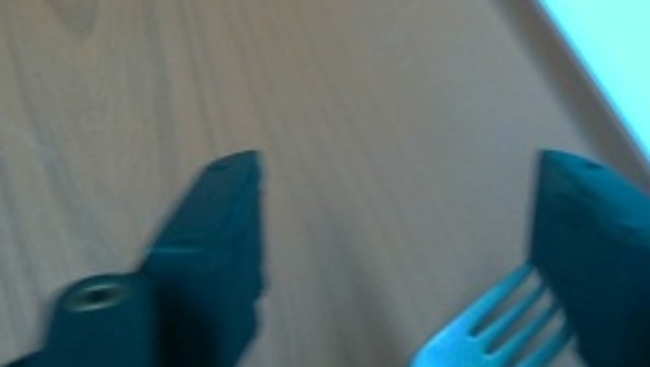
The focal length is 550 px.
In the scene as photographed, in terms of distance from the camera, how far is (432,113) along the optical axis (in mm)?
181

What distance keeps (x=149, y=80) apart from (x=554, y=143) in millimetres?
136

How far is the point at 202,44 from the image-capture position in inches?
7.60

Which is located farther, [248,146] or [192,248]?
[248,146]

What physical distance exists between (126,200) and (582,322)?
132mm

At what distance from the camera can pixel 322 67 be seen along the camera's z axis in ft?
0.619

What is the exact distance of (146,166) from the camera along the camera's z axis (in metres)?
0.174

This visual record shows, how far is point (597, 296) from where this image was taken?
3.10 inches

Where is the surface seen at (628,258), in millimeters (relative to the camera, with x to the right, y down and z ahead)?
(40, 10, 71)

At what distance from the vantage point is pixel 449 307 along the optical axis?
156 mm

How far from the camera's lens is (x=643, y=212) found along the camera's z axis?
7.6 centimetres

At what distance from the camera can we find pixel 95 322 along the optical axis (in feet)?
0.212

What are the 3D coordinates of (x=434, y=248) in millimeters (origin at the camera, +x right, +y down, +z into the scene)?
(32, 19, 163)

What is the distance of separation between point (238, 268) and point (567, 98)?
14.3 cm

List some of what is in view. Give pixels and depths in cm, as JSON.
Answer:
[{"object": "fork", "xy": [472, 355], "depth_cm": 15.0}, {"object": "wood-grain tray", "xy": [1, 44], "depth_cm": 19.3}]

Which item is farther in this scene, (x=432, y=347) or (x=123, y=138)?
(x=123, y=138)

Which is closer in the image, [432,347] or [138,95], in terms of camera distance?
[432,347]

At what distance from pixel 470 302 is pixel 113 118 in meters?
0.125
